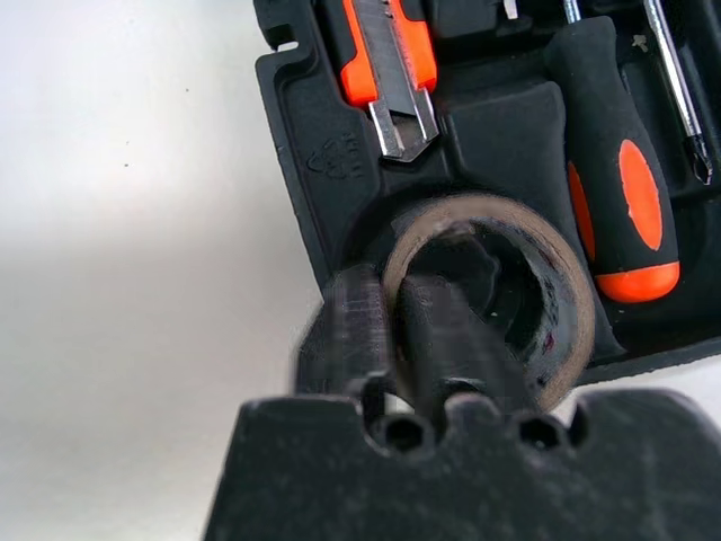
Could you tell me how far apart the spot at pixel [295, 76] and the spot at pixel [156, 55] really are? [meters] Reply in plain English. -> Around 0.062m.
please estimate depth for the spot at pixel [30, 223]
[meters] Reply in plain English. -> Estimated at 0.148m.
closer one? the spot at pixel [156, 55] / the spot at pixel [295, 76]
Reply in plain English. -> The spot at pixel [295, 76] sits closer.
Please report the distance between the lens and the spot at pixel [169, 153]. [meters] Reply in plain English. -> 0.152m.
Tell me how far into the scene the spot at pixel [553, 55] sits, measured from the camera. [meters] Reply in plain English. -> 0.135m, roughly.
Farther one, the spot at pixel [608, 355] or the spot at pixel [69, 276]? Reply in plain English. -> It would be the spot at pixel [69, 276].
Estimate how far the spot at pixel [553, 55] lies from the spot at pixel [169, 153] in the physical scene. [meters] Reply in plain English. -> Roughly 0.127m in a straight line.
